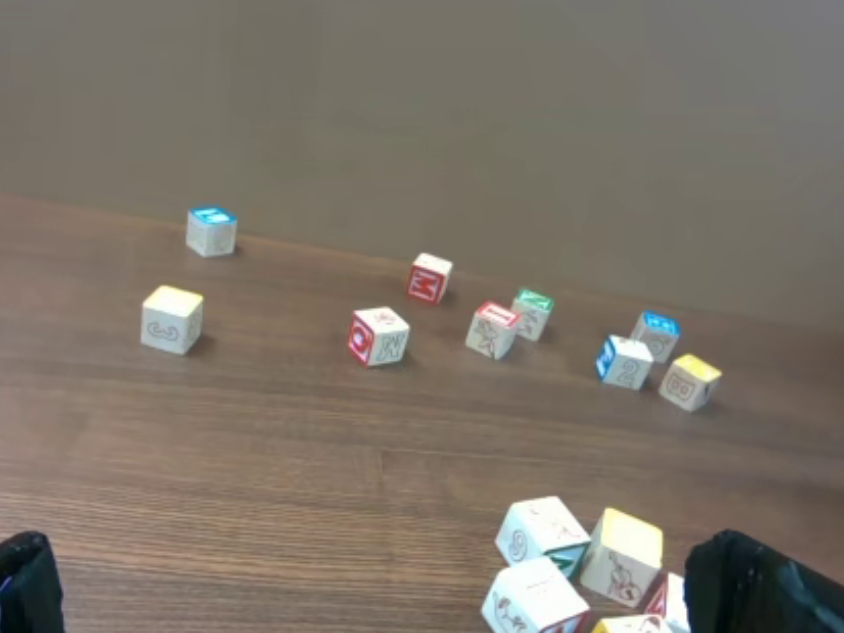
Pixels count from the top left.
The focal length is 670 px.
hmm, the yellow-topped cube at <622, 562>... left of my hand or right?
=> right
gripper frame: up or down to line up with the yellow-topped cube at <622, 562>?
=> down
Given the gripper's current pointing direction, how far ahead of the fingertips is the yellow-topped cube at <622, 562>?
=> 16.6 centimeters
